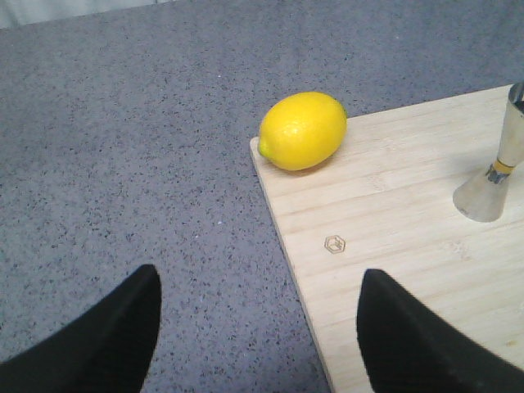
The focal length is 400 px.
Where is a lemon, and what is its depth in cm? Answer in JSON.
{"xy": [303, 130], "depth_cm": 33.7}
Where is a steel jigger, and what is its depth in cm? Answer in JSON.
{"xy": [479, 198], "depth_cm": 33.8}
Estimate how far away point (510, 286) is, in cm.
30.7
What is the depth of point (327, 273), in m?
0.32
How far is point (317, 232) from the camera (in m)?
0.34
